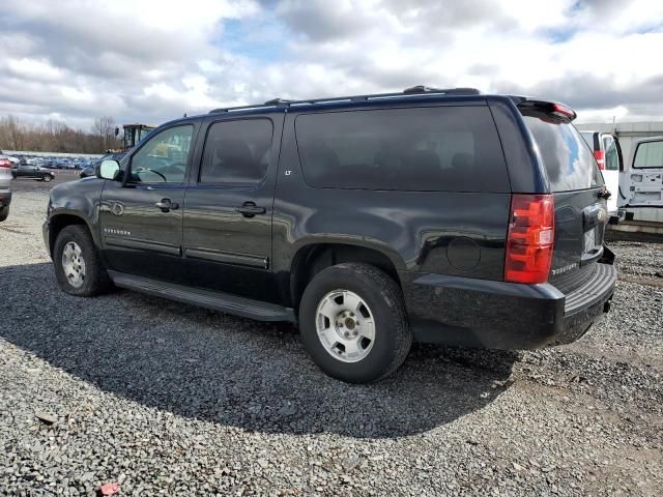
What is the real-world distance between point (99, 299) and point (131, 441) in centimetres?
299

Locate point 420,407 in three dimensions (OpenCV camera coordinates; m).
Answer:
(0.54, 0.97, 3.19)

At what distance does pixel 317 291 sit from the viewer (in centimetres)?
350

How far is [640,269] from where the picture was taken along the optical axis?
7.52 m

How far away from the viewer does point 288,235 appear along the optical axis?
3.67 metres

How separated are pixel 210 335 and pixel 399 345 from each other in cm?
182

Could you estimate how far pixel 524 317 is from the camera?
2.83 metres

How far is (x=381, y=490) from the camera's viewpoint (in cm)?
239

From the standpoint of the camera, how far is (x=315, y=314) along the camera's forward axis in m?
3.54

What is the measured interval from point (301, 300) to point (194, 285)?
1.26m

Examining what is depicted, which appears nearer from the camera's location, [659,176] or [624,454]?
[624,454]

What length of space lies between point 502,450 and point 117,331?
10.5 ft

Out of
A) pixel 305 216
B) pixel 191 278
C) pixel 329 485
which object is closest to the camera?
pixel 329 485

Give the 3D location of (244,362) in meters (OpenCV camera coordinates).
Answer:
(-0.63, 0.84, 3.81)

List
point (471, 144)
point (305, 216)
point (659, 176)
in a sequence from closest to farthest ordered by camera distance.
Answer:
point (471, 144) < point (305, 216) < point (659, 176)

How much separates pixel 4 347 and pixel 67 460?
6.30ft

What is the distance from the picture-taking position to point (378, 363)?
10.8 feet

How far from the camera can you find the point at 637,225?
36.4 feet

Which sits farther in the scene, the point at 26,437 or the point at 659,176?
the point at 659,176

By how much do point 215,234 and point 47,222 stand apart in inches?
105

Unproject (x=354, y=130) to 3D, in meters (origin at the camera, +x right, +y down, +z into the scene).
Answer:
(0.16, -0.79, 3.52)

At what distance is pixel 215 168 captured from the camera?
4.24 meters
